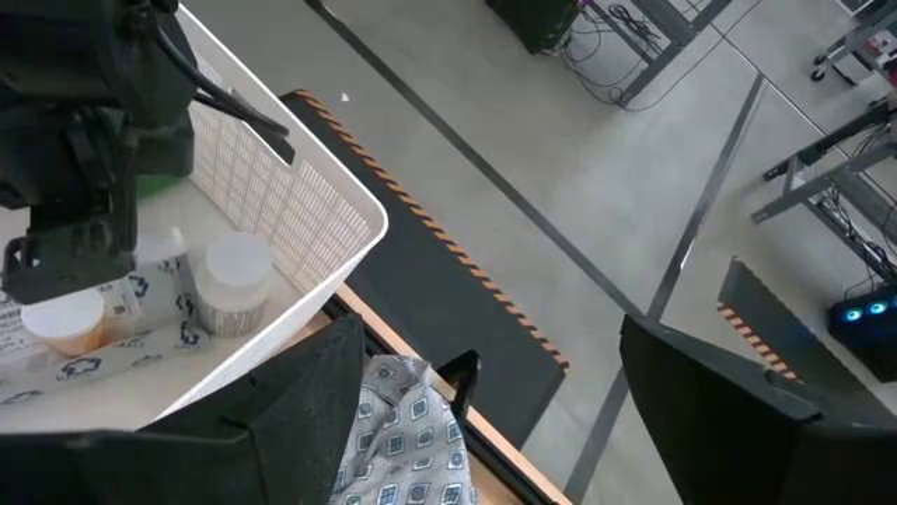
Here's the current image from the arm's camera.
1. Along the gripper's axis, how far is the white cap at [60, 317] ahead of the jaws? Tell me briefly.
I'd say 18.7 cm.
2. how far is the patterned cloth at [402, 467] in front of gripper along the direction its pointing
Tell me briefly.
21.6 cm ahead.
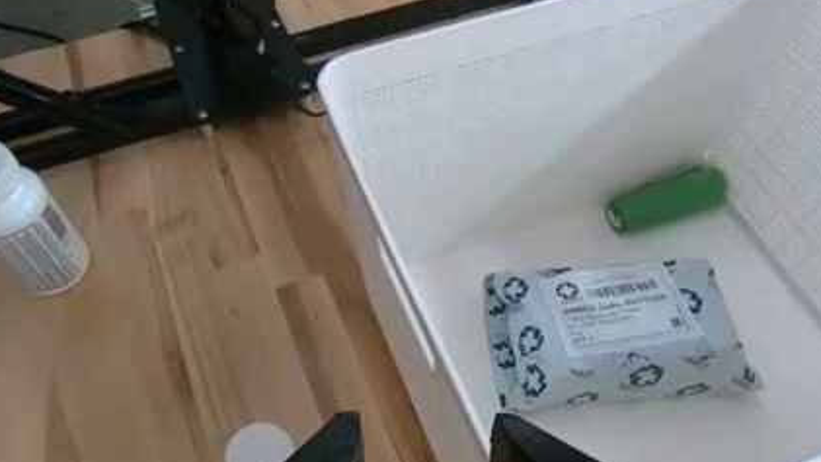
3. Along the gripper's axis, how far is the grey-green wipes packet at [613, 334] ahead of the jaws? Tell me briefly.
I'd say 33.6 cm.
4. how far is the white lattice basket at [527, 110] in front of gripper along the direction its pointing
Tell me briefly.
37.5 cm ahead.
